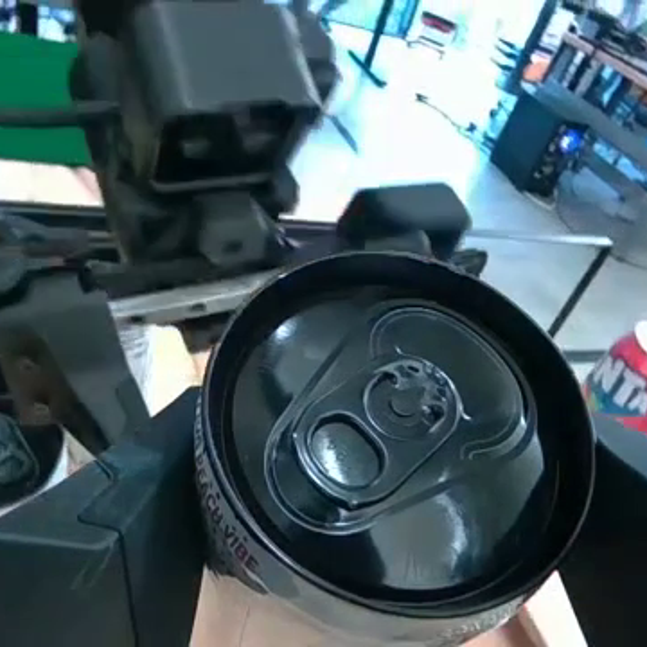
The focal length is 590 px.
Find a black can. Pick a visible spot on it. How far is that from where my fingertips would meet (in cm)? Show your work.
Where the fingertips would meet: pixel (389, 416), depth ≈ 10.9 cm
Black can: pixel (398, 439), depth ≈ 7.6 cm
Forward = object depth − fingertip depth = 7.6 − 10.9 = -3.3 cm
Right of the fingertips ≈ -0.2 cm
Down from the fingertips ≈ -0.3 cm
Straight-line distance = √(forward² + right² + down²) = √((-3.3)² + (-0.2)² + (-0.3)²) = 3.3 cm
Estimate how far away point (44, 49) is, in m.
1.302
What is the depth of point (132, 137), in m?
0.176
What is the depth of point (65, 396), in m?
0.160
